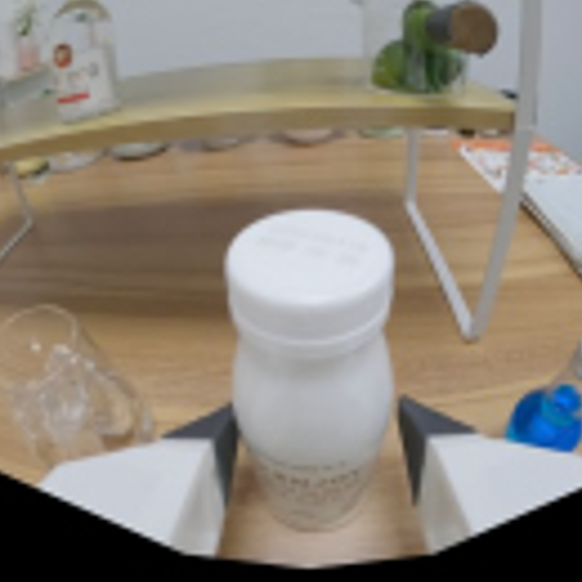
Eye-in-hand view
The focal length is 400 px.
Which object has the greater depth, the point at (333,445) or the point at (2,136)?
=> The point at (2,136).
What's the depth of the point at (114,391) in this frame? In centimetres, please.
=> 18.8 centimeters.
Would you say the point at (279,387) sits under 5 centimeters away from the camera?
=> No.
